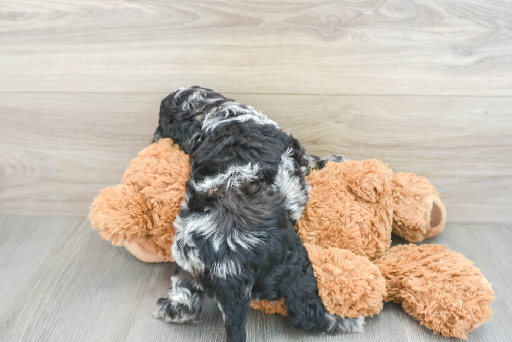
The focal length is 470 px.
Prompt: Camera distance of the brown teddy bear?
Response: around 55.2 cm

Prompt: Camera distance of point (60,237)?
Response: around 71.4 cm

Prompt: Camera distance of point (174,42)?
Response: around 63.3 cm

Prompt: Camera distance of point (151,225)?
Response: around 56.9 cm

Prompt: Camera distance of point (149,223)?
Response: around 56.7 cm

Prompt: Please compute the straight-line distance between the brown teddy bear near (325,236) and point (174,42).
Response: around 32.2 cm

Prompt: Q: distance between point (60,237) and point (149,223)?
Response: around 22.6 cm

